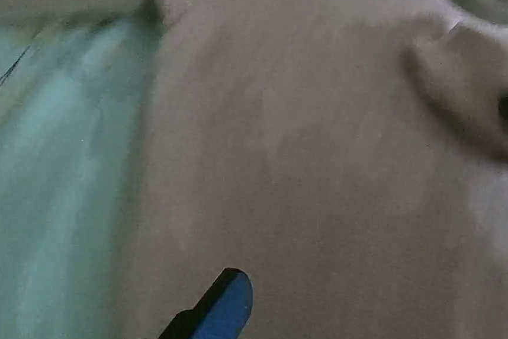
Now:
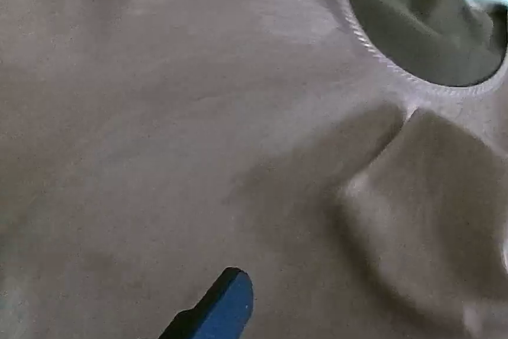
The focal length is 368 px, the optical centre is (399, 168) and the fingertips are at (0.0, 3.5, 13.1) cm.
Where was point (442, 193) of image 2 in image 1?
[472, 62]
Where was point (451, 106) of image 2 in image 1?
[482, 31]
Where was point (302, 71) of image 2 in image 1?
out of view
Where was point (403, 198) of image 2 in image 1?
[448, 61]
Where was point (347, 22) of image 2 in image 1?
out of view
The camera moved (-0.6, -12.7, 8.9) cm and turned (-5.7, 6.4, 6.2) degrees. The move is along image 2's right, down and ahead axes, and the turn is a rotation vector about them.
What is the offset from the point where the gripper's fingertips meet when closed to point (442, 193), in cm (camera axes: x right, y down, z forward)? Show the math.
Same point in image 1: (472, 62)
Lens distortion: small
With the camera's turn undone = (472, 62) rotated by (5.7, -6.4, -6.2) degrees = (418, 18)
Parallax in y = 18 - 193 = -175 px
Pixels from centre = 18 - 168 = -150 px
Depth = (focal length · move down - pixels from centre · move ahead) / parallax = (368 · (-12.7) - (-150) · 8.9) / (-175) = (-4673.6 - (-1335)) / (-175) = -3338.6 / (-175) = 19.1 cm
Right of the camera = (x - centre x) · depth / focal length = (442 - 399) · 19.1 / 368 = 2.2 cm
Down from the camera = (y - centre y) · depth / focal length = (193 - 168) · 19.1 / 368 = 1.3 cm
From the fingertips = (right, down, depth) - fingertips = (2.2, 1.3, 19.1) - (0.0, 3.5, 13.1) = (2.2, -2.2, 6.0) cm
Between the fingers? no
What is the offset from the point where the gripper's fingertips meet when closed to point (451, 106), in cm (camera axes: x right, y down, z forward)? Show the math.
Same point in image 1: (482, 31)
Lens distortion: too large to triangulate
Depth ≈ 22.9 cm
Right of the camera = (x - centre x) · depth / focal length = (451 - 399) · 22.9 / 368 = 3.2 cm
Down from the camera = (y - centre y) · depth / focal length = (106 - 168) · 22.9 / 368 = -3.9 cm
From the fingertips = (right, down, depth) - fingertips = (3.2, -3.9, 22.9) - (0.0, 3.5, 13.1) = (3.2, -7.4, 9.8) cm
Between the fingers? no
